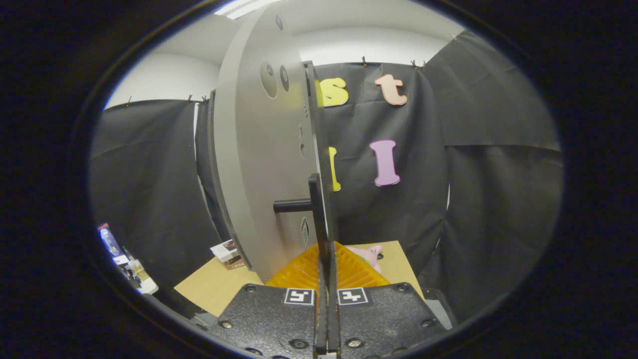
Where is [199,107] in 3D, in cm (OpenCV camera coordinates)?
(-107.7, -77.2, 93.2)

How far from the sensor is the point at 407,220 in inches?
37.12

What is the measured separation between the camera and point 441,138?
31.16 inches

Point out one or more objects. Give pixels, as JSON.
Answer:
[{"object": "small printed box", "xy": [227, 252]}, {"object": "pink soft toy", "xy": [370, 254]}, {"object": "light wooden tabletop", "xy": [214, 286]}, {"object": "shoe cabinet door", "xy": [261, 165]}, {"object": "black handle", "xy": [309, 204]}]

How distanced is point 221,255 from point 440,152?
56.07 inches

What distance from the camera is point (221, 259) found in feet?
2.05

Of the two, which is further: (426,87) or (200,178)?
(200,178)

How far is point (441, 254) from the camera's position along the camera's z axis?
0.87 meters

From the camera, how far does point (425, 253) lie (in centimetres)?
95.7

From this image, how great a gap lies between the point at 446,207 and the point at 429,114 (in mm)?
705

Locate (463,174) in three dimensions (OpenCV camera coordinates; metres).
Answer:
(0.901, -0.084, 0.774)

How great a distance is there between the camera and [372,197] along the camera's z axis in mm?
945

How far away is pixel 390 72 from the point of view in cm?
74.3

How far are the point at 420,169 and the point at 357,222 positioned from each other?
1.799 feet

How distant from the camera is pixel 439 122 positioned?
770 millimetres

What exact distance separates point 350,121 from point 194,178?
3.794 feet
